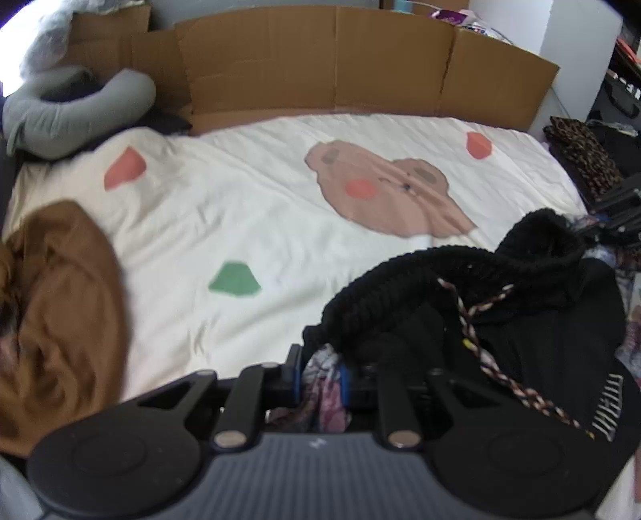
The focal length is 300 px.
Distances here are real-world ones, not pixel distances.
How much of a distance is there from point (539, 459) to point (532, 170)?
55.4 centimetres

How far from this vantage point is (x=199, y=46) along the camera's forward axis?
0.389m

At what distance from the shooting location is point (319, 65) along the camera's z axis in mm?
440

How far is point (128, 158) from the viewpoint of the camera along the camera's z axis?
1.064 ft

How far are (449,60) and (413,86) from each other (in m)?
0.094

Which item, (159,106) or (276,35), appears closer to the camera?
(276,35)

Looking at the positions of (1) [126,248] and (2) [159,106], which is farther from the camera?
(2) [159,106]

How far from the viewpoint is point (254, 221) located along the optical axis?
12.73 inches

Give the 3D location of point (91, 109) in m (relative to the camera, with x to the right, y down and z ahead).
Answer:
(-0.343, -0.263, 0.289)

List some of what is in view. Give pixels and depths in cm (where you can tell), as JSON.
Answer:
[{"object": "braided drawstring", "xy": [481, 308]}, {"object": "brown garment", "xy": [60, 320]}, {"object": "grey neck pillow", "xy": [76, 112]}, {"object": "cream bedspread", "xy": [248, 216], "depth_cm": 32.7}]

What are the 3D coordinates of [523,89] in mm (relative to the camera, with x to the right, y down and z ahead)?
(410, -388, 385)

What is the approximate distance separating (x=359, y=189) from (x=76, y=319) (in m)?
0.356

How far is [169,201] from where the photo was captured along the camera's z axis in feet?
1.098

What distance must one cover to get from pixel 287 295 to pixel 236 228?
0.345ft

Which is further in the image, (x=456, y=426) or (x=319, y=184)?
(x=319, y=184)

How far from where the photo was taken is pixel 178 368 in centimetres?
23.5

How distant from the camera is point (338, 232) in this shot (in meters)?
0.318

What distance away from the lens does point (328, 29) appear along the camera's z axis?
1.236 feet
